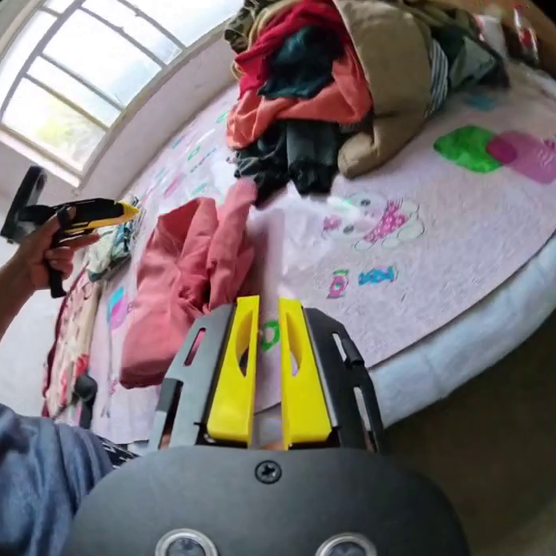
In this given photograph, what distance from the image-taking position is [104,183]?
6.666 ft

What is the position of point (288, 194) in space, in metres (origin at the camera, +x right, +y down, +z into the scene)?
(0.024, -0.188, 0.491)

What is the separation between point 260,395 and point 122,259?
3.134 feet

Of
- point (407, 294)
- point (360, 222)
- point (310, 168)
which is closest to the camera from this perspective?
point (407, 294)

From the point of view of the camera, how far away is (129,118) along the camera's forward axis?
1689mm

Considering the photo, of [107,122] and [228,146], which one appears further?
[107,122]

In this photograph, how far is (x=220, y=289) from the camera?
1.094ft

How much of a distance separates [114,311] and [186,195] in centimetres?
56.0

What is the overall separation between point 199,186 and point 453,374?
917mm

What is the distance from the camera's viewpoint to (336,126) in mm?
443

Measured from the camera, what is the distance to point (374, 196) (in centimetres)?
36.4

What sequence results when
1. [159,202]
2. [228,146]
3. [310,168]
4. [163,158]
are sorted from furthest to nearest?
[163,158] → [159,202] → [228,146] → [310,168]

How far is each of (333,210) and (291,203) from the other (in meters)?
0.107

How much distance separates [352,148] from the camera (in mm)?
405

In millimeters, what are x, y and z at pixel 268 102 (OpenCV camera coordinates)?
(-16, -463, 494)

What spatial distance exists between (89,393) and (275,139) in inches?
42.41

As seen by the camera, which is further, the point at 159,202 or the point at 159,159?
the point at 159,159

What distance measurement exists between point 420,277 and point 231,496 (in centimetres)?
30.4

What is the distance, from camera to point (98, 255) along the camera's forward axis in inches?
35.99

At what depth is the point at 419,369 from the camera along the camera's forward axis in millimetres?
216

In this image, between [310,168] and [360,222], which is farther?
[310,168]

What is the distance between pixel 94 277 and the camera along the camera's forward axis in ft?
3.094

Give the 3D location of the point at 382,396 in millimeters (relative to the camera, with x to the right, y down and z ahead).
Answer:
(123, 133, 223)
